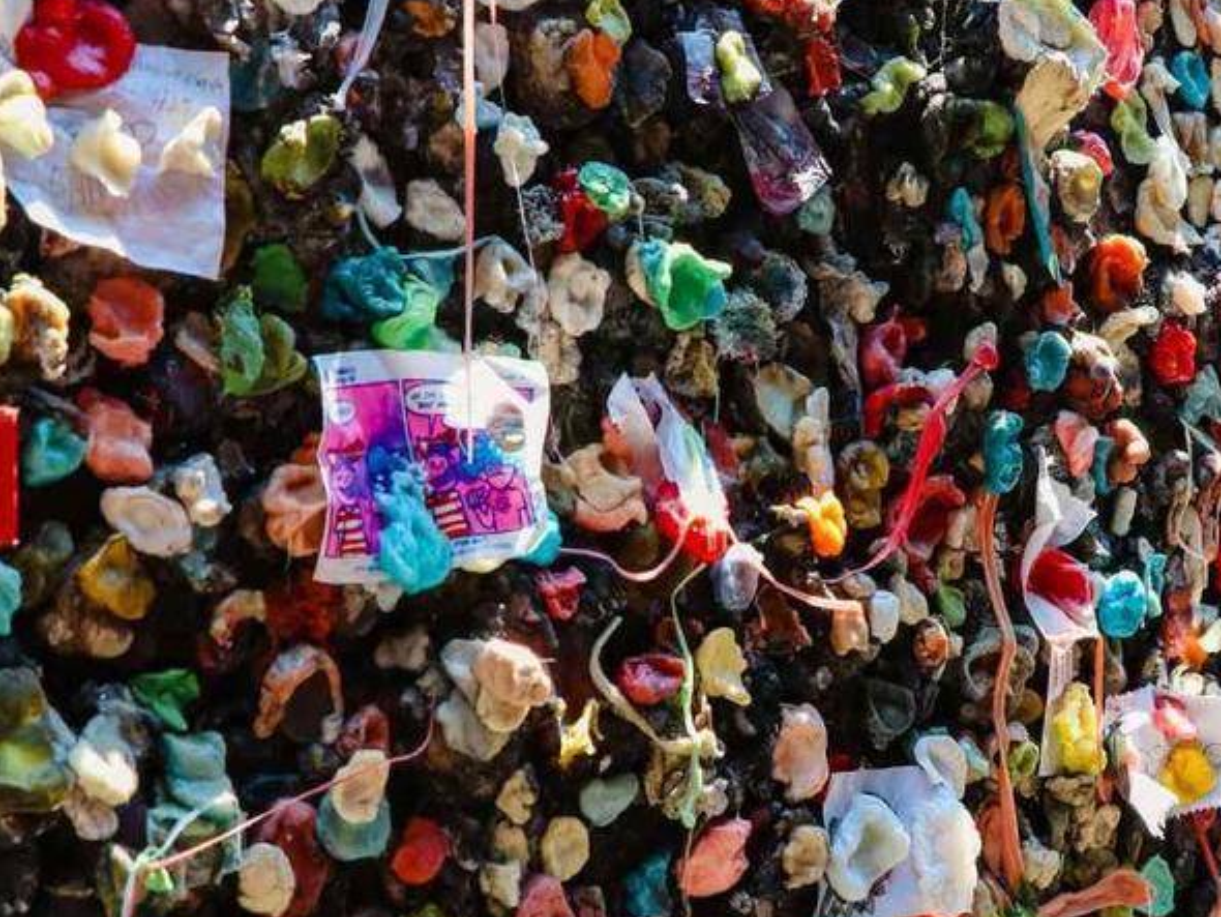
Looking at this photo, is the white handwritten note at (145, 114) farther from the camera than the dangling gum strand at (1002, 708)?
No.
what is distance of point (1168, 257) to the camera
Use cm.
About 75.2 cm.
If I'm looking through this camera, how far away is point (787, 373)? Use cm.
The depth is 65.1 cm.
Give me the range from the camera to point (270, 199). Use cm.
Point (270, 199) sits about 55.7 cm away.
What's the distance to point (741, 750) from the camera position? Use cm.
64.5 cm.
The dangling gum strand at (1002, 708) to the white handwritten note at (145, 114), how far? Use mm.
About 242 mm apart.
